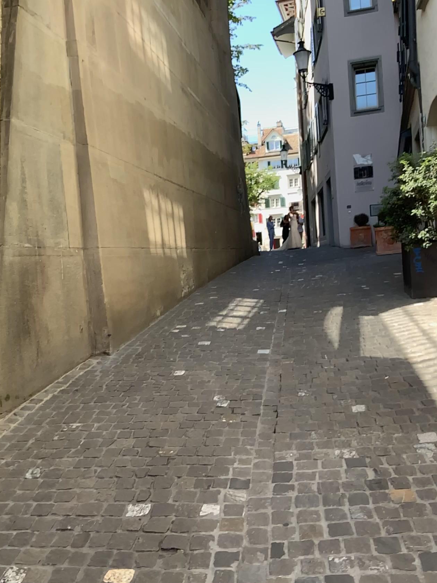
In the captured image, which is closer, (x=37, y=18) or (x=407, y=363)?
(x=407, y=363)

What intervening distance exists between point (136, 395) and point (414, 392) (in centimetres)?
186

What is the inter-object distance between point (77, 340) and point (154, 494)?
2387mm

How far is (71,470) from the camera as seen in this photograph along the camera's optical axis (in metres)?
2.90

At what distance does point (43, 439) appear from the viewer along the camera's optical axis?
3.30 meters

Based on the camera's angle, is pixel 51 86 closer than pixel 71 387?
No

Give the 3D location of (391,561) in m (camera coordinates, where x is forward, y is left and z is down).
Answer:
(2.02, -0.63, 0.98)

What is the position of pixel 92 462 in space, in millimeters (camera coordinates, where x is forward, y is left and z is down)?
(2975, 668, 909)

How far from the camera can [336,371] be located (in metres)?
4.08

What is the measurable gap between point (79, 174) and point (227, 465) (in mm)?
3082

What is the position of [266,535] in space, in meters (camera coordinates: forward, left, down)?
(2.25, -0.19, 0.99)

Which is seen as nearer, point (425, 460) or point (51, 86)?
point (425, 460)

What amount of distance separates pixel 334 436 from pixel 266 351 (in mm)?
1790

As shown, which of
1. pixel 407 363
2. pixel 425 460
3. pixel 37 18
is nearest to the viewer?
pixel 425 460

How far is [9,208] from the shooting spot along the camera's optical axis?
12.7 ft

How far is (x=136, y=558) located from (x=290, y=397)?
1731 millimetres

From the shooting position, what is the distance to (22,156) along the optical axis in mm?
4062

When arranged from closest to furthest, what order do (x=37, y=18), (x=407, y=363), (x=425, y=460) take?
(x=425, y=460)
(x=407, y=363)
(x=37, y=18)

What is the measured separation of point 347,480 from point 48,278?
2784mm

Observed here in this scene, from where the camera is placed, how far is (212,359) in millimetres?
4677

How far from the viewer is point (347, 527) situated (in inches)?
88.0

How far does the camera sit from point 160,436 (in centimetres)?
324

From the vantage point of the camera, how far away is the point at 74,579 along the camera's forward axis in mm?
2099
